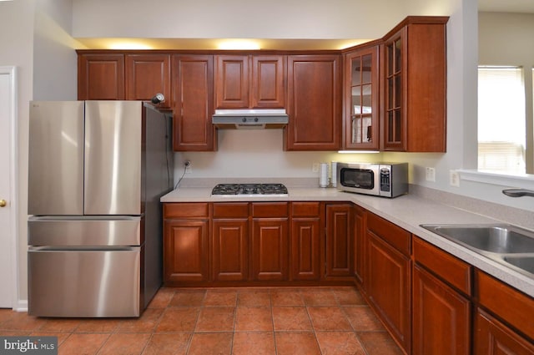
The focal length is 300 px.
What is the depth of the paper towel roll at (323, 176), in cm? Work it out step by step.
Opposite edges: (323, 162), (323, 187)
True span ≈ 27.6 cm
Span in the image = 187 - 162 = 25 px
Depth = focal length × true span / span in the image = 300 × 27.6 / 25 = 331.2 cm
